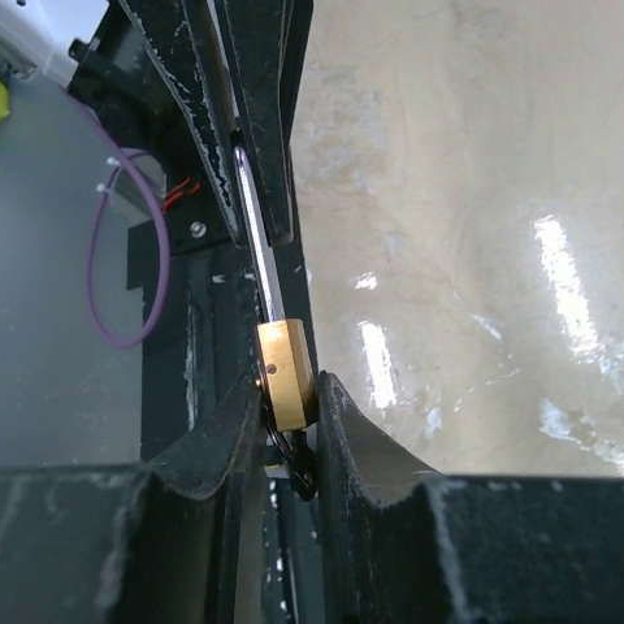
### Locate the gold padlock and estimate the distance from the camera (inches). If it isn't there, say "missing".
x=287, y=372, 5 inches

